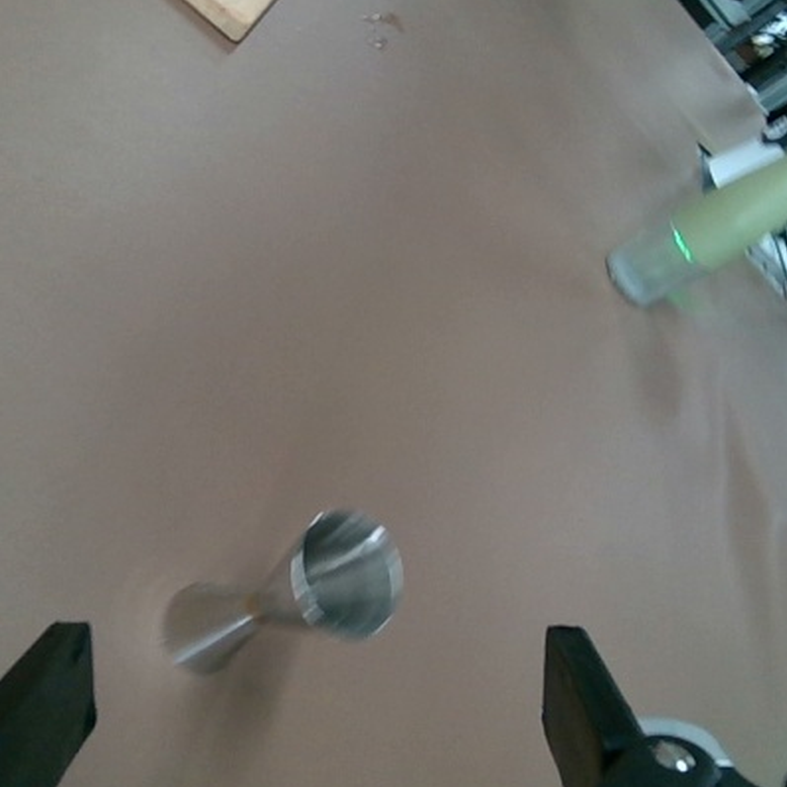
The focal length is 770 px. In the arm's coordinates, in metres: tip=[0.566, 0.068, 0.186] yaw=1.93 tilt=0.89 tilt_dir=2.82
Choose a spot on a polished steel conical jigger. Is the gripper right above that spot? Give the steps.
Polished steel conical jigger: pixel (335, 586)
Spot straight below the gripper: (36, 724)
Offset right in the picture ~ 0.073 m
Offset up in the picture ~ 0.044 m
Picture right, in the arm's axes = (cos(yaw), sin(yaw)) = (cos(1.93), sin(1.93)) = (-0.352, 0.936)
Picture up, in the arm's axes = (-sin(yaw), cos(yaw)) = (-0.936, -0.352)
Move = offset right * picture right + offset up * picture up = 0.073 * (-0.352, 0.936) + 0.044 * (-0.936, -0.352) = (-0.067, 0.053) m
New position = tip + move = (0.566, 0.068) + (-0.067, 0.053) = (0.499, 0.121) m
Distance to move = sqrt((-0.067)**2 + 0.053**2) = 0.085 m
Lined up (within 0.02 m)? 0.085 >= 0.02, so no
